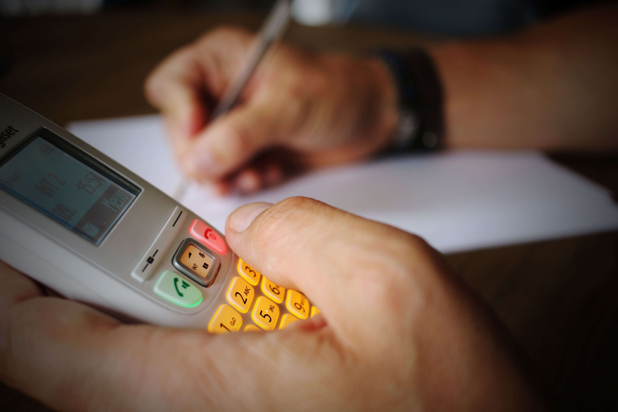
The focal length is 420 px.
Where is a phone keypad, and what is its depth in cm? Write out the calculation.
Position in the image: (259, 304)
Edges: (217, 309), (316, 307)
Size in pixels = √((316 − 217)² + (309 − 307)²) = 99 px
Real size ≈ 3.0 cm
Depth = focal length × real size ÷ size in pixels = 420 × 3.0 ÷ 99 = 12.7 cm
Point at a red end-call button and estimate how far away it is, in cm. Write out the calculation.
Position in the image: (208, 236)
Edges: (191, 223), (226, 252)
Size in pixels = √((226 − 191)² + (252 − 223)²) = 45 px
Real size ≈ 1.4 cm
Depth = focal length × real size ÷ size in pixels = 420 × 1.4 ÷ 45 = 13.1 cm
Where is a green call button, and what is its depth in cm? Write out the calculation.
Position in the image: (177, 289)
Edges: (158, 280), (201, 302)
Size in pixels = √((201 − 158)² + (302 − 280)²) = 48 px
Real size ≈ 1.3 cm
Depth = focal length × real size ÷ size in pixels = 420 × 1.3 ÷ 48 = 11.4 cm
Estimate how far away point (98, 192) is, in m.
0.12
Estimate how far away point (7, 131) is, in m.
0.11
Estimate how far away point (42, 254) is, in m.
0.10
